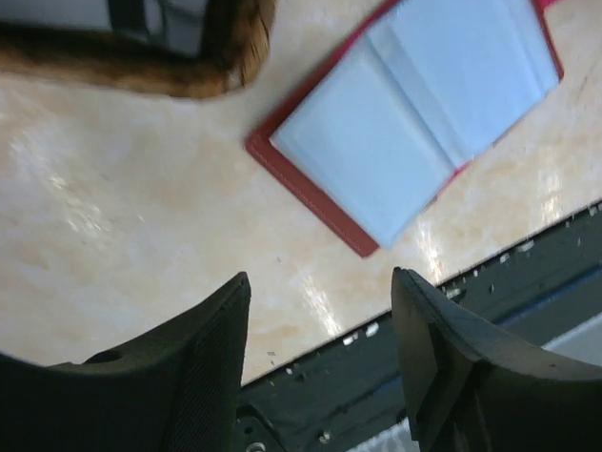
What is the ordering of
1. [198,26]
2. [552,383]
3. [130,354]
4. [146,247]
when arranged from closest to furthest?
[552,383]
[130,354]
[198,26]
[146,247]

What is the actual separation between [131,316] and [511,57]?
9.64 inches

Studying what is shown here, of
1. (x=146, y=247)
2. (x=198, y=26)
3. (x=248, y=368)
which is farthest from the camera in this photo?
(x=248, y=368)

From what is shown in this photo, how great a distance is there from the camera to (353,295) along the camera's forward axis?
10.50 inches

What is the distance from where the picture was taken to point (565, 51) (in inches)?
8.76

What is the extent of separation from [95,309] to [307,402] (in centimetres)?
15.9

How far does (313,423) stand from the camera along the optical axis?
30.8 cm

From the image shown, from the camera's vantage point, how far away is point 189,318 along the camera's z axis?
0.330 ft

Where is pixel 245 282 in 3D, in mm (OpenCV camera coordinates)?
(-18, 18, 135)

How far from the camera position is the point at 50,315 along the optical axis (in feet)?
0.72

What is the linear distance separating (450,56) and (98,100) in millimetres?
163

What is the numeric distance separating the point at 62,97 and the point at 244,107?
75mm

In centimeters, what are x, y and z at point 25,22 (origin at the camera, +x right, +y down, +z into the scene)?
(-9.6, -7.1, 14.8)

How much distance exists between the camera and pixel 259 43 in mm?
112

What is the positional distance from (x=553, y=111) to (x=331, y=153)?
5.81 inches

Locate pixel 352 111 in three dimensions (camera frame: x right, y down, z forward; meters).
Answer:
(0.025, -0.055, 0.197)

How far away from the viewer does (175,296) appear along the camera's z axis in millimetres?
233

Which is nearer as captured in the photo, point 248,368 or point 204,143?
point 204,143

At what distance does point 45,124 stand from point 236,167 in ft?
0.27

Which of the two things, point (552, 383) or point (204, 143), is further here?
point (204, 143)

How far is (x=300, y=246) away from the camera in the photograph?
0.783ft

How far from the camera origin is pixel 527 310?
1.030ft
